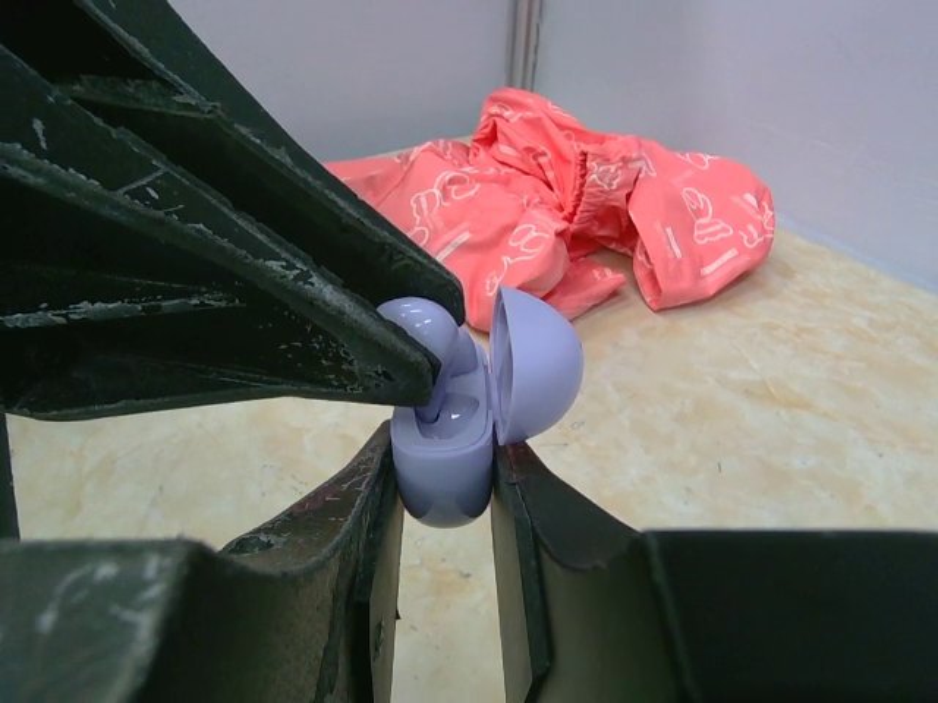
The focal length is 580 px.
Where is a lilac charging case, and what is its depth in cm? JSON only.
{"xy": [503, 402], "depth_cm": 11.2}
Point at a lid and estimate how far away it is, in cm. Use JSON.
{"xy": [535, 350], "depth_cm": 10.9}
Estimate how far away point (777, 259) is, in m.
0.562
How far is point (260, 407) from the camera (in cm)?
38.6
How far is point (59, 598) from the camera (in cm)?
3.1
